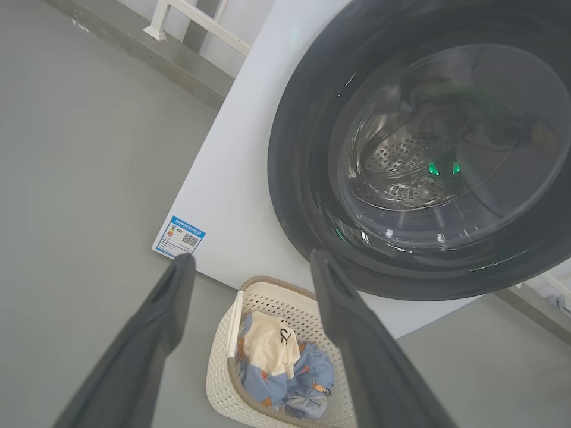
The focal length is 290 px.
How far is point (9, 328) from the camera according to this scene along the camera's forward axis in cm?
35.9

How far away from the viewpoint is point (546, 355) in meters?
1.367

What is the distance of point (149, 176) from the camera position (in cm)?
68.2

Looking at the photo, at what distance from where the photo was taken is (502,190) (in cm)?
45.1

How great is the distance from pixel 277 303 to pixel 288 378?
0.442 ft

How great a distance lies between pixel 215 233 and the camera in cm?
50.3

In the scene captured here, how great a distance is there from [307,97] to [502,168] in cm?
30.9

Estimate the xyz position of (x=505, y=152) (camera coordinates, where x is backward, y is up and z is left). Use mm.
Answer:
(-422, 84, -300)

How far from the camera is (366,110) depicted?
0.374 m

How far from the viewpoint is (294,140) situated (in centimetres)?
36.0

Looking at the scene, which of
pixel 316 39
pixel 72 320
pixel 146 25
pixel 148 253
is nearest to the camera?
pixel 316 39

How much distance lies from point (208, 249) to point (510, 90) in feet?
1.590

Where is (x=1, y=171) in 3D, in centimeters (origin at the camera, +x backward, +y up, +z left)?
(-47.9, 7.6, 50.9)

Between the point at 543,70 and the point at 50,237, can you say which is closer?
the point at 543,70

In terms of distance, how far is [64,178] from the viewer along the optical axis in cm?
54.8

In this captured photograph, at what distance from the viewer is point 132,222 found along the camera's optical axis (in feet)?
1.903

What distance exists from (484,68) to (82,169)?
2.292 ft

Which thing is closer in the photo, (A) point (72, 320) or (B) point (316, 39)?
(B) point (316, 39)

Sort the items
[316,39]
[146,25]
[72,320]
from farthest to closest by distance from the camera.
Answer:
[146,25] > [72,320] > [316,39]

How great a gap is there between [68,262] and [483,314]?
144.2 cm

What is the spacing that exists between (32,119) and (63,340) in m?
0.494

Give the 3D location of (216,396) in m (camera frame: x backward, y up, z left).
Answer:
(-0.421, -0.261, 0.099)
